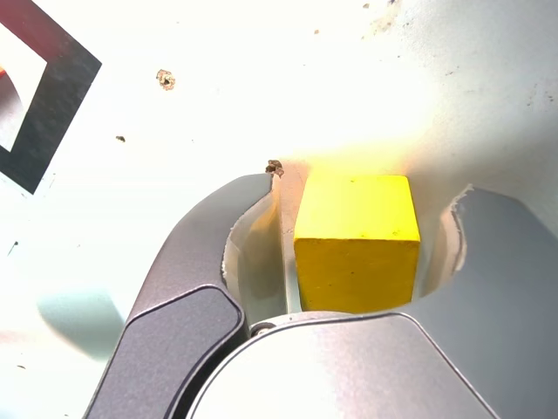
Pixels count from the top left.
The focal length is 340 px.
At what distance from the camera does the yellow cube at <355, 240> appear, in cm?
10.3 cm.

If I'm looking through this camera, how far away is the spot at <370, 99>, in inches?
4.6 in.

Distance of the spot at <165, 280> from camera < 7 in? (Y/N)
Y.

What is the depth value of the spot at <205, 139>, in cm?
14.1 cm.

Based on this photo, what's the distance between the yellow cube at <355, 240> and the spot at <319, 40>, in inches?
2.6 in.

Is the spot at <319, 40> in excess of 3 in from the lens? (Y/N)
Y.

